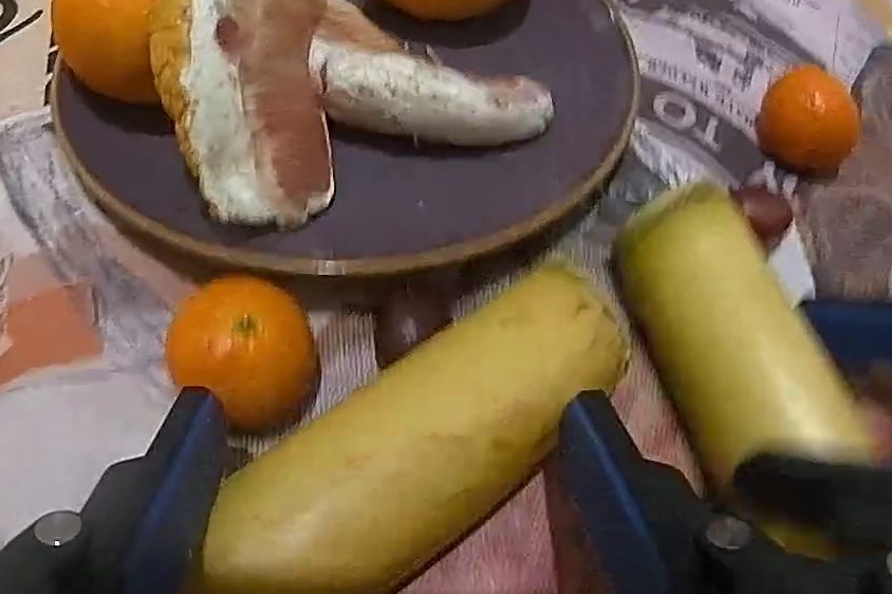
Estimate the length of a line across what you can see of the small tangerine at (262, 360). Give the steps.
Actual size ≈ 3.5 cm
Opposite edges: (180, 302), (312, 395)
Size in pixels = √((312 − 180)² + (395 − 302)²) = 161 px
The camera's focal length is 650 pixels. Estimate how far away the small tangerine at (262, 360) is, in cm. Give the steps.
Distance = focal length × actual size ÷ size in pixels = 650 × 3.5 ÷ 161 = 14.1 cm
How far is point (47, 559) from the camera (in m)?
0.065
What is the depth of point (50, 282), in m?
0.157
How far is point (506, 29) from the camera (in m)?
0.227
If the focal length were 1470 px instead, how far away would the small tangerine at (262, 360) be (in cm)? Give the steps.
Distance = focal length × actual size ÷ size in pixels = 1470 × 3.5 ÷ 161 = 32.0 cm
